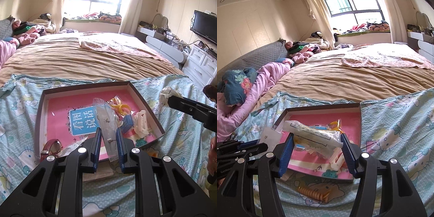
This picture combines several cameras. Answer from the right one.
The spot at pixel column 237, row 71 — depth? 578 mm
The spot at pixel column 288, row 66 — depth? 1213 mm
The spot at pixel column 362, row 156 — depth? 73 mm
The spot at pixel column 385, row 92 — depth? 361 mm
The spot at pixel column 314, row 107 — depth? 371 mm
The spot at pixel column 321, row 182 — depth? 191 mm
